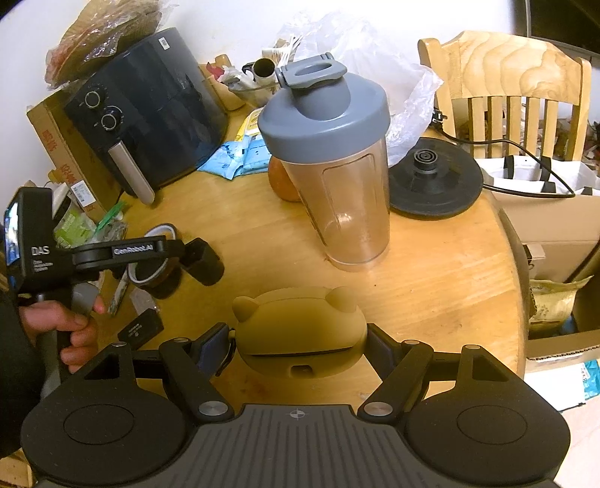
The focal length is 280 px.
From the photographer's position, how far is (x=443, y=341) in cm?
22.1

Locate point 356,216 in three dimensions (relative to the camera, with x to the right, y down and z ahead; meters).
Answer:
(0.047, -0.035, 0.218)

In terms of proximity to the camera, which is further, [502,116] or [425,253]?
[502,116]

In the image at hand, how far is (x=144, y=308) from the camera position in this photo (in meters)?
0.349

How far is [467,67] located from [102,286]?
72.8cm

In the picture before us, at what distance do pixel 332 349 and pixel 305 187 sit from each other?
0.410 feet

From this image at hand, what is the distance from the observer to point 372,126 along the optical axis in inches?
5.93

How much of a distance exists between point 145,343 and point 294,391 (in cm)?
21.1

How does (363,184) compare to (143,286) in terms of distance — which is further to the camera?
(143,286)

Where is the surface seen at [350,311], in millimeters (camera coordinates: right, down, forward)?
(22, 21, 114)

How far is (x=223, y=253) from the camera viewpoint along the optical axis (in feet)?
1.194

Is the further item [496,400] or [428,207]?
[428,207]

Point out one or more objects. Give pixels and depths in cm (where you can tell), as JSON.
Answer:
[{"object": "olive bear-eared case", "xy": [300, 318], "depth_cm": 11.2}, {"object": "chair", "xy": [506, 94], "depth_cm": 33.0}, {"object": "tape roll", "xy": [148, 267]}, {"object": "shaker bottle", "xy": [333, 169], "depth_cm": 17.5}]

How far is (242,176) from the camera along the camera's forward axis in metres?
0.449

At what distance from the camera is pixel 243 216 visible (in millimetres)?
393

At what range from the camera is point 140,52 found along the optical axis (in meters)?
0.311

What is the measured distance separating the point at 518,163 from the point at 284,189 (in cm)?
47.8

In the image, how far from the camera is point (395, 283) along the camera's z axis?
269mm
